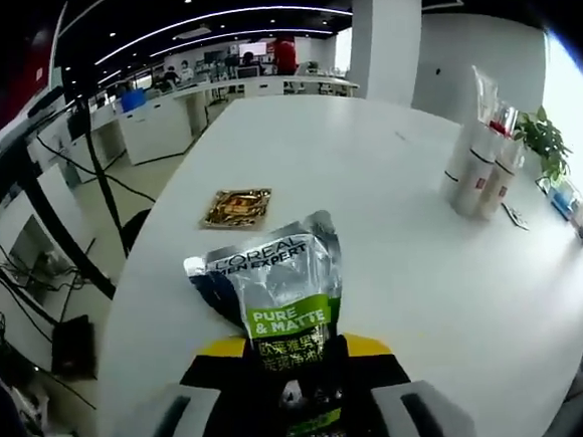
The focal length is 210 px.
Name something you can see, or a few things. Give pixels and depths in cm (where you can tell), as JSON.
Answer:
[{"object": "potted plant", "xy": [544, 141]}, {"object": "flat gold packet", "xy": [236, 208], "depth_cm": 21.1}, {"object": "white table", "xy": [393, 256], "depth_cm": 16.2}]

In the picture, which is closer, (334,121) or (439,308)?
(439,308)

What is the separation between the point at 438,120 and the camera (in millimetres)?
775

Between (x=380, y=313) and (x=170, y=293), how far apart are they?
15.4 centimetres

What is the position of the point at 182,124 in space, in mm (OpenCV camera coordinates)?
(-1260, -1134, 2073)

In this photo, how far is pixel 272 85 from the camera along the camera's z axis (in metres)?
1.855

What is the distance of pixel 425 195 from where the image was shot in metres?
0.236

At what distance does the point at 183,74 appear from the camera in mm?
3649

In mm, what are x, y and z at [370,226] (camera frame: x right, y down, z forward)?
(74, 7, 190)

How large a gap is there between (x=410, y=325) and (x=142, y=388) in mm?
187

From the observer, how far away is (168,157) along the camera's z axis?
2243 millimetres

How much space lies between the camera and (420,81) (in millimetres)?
2365

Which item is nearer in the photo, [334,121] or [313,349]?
[313,349]

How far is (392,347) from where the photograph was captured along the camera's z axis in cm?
10.5

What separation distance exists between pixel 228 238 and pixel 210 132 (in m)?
0.355

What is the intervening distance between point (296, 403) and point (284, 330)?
0.124ft

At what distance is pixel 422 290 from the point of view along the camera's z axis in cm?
13.5

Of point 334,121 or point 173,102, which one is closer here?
point 334,121
